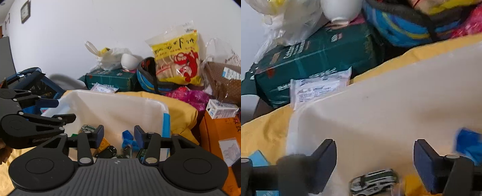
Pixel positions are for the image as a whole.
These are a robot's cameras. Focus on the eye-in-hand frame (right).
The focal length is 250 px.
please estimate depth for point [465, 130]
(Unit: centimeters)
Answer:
roughly 30.2 centimeters
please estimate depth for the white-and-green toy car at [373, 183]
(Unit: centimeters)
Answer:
roughly 30.4 centimeters
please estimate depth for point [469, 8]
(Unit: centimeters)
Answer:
roughly 45.4 centimeters
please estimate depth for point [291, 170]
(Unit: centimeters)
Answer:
roughly 9.1 centimeters
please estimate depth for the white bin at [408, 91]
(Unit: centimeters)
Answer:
roughly 27.1 centimeters
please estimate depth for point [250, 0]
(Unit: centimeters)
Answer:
roughly 37.0 centimeters
